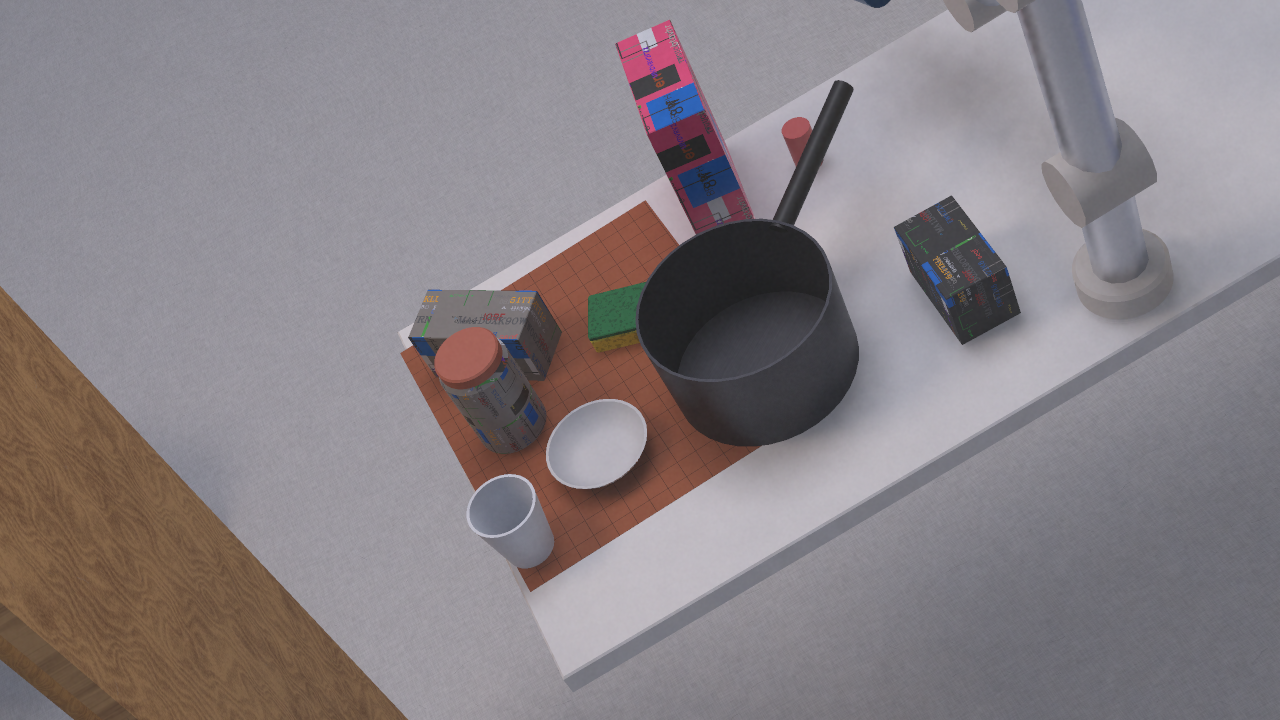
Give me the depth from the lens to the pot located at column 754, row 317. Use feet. 6.5 feet
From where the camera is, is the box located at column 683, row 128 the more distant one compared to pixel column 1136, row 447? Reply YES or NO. NO
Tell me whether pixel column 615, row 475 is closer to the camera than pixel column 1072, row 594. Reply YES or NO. YES
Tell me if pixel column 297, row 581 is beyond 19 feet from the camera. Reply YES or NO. NO
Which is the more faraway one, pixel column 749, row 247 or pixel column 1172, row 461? pixel column 1172, row 461
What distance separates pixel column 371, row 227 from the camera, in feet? 11.5 feet
